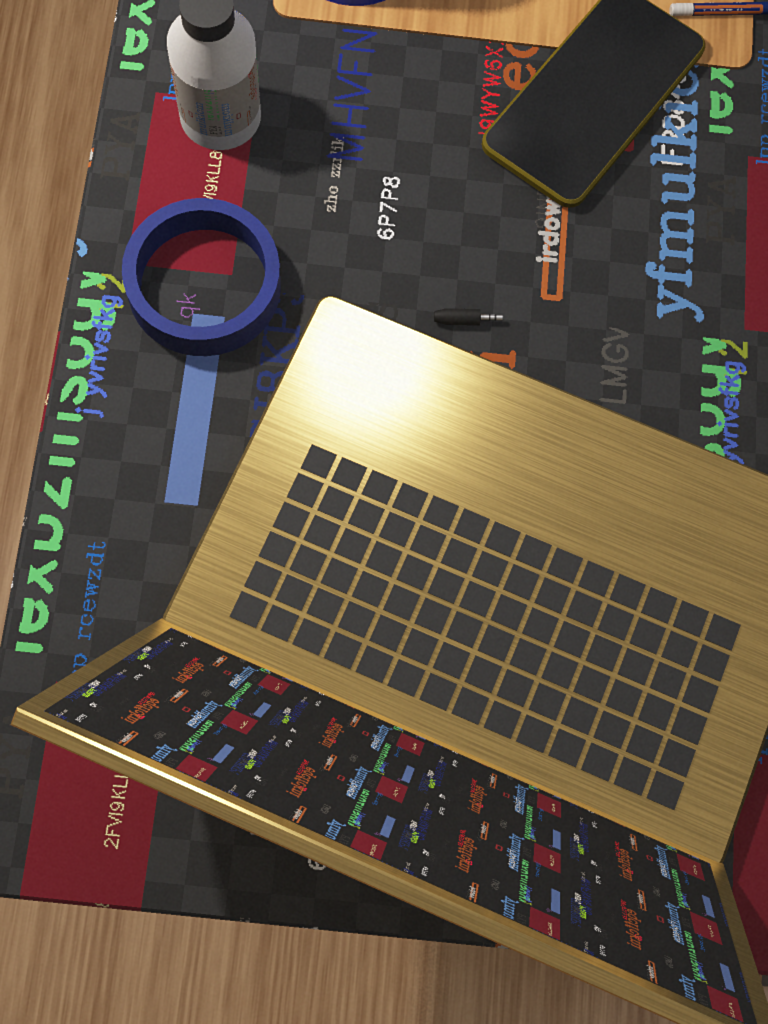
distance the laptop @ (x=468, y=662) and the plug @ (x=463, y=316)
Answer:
That's roughly 21.0 cm.
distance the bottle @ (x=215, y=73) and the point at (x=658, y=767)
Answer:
That's roughly 46.2 cm.
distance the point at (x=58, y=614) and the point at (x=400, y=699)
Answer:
That's roughly 19.7 cm.
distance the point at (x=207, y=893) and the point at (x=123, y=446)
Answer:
That's roughly 25.7 cm.
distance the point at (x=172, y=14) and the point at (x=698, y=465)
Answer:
That's roughly 44.3 cm.
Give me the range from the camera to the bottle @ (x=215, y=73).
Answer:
The depth is 78.6 cm.
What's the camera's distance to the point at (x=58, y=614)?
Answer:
76.9 cm from the camera.
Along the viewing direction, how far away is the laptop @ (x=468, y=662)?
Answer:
The laptop @ (x=468, y=662) sits about 75.8 cm away.
